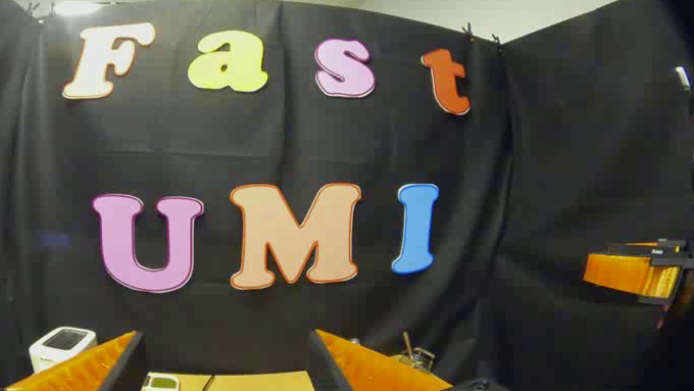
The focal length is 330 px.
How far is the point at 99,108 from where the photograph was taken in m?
0.656

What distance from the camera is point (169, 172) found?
72.1 centimetres

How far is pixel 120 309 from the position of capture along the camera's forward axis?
66.4 cm

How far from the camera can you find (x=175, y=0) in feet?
2.496

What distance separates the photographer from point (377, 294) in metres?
0.920

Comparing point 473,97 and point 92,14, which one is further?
point 473,97

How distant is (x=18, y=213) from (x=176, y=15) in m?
0.830

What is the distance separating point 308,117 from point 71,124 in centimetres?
66.5

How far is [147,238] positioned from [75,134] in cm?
39.3

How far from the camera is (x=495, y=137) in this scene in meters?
1.067

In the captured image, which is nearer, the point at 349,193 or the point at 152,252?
the point at 152,252

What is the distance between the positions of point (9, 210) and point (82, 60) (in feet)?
1.852

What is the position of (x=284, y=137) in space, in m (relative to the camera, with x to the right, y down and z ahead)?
(-0.160, -0.173, 0.831)

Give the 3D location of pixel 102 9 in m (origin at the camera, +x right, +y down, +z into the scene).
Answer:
(-0.715, -0.708, 0.667)

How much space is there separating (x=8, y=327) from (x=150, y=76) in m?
0.938

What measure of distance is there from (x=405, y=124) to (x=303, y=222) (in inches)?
17.70

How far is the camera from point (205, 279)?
0.746 meters

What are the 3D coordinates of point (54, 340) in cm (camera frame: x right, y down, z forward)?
(-63.4, 41.7, 46.1)

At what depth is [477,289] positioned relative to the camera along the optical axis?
106.2cm

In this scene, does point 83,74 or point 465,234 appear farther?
point 465,234

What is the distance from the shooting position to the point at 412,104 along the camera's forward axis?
973 mm
